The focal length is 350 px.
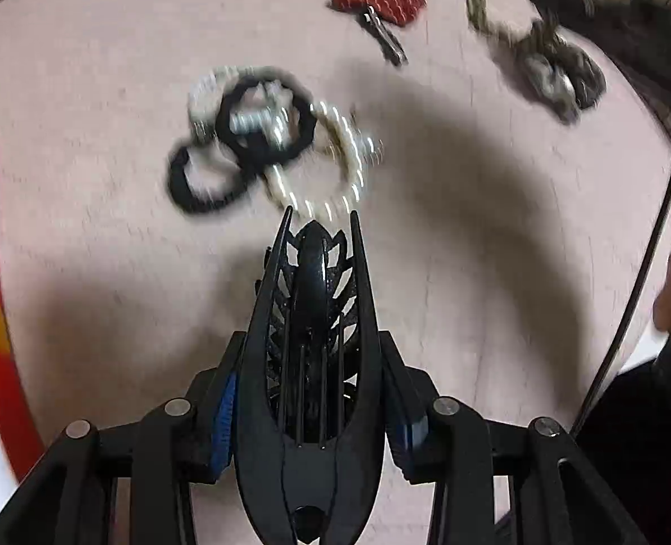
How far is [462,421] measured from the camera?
2.89 inches

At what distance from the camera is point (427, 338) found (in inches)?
6.35

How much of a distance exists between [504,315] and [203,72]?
0.776 ft

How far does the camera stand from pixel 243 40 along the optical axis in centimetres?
20.0

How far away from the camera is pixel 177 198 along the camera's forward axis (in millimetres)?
158

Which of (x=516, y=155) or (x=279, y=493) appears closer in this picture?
(x=279, y=493)

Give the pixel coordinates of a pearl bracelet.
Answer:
(333, 169)

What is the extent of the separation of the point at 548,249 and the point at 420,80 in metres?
0.151

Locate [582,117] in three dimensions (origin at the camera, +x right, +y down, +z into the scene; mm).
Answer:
(262, -154, 264)

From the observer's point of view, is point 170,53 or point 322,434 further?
point 170,53

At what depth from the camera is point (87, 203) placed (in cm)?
14.6

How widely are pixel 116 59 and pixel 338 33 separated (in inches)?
6.69

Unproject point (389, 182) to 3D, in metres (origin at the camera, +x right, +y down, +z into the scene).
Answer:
(0.031, -0.050, 0.186)

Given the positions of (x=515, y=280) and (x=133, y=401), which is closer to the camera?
(x=133, y=401)

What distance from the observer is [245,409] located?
8.9 centimetres

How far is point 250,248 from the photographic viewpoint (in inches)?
6.25

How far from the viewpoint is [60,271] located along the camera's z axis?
0.133 m

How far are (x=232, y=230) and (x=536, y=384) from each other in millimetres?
187
